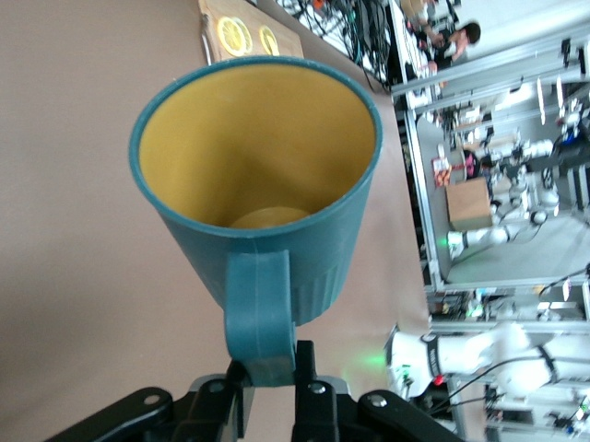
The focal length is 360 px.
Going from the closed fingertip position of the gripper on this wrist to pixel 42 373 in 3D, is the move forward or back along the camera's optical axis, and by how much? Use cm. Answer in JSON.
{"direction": "forward", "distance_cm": 13.8}

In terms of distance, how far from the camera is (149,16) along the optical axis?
46.5 centimetres

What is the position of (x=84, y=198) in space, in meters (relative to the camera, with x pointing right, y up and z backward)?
(-0.214, 0.027, -0.355)

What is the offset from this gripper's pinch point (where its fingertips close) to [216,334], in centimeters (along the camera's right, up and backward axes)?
(-10.1, -8.8, -32.2)

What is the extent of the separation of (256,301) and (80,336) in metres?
0.319

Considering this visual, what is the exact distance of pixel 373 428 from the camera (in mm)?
103

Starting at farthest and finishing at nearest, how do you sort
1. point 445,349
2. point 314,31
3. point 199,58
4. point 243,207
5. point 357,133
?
point 445,349 > point 314,31 > point 199,58 > point 243,207 > point 357,133

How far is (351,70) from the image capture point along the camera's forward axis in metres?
1.250

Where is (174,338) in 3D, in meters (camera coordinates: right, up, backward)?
(-0.148, -0.136, -0.426)

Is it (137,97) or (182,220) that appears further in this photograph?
(137,97)

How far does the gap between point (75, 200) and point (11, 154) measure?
63mm

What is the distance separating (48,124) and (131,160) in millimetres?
305

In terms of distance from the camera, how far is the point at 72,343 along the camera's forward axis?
32.6 centimetres

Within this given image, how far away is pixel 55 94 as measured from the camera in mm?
345

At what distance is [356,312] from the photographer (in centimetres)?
94.2

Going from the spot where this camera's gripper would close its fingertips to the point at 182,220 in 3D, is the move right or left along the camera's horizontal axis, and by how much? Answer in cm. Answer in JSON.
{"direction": "left", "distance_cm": 2.1}

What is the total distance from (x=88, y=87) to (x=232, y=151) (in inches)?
12.36

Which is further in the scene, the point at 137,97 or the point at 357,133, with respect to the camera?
the point at 137,97

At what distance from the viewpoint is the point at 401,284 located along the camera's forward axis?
1.398 metres

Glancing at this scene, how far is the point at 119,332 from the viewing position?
14.46 inches

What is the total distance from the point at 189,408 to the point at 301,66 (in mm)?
126

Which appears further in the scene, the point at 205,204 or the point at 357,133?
the point at 205,204

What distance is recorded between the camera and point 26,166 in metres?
0.314

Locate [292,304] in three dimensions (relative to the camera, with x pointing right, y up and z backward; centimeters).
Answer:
(-0.2, -2.9, -13.1)

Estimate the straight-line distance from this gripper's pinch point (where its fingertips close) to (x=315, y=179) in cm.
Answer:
8.6

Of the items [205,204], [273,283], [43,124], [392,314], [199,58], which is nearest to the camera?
[273,283]

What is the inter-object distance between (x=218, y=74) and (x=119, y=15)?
0.392 meters
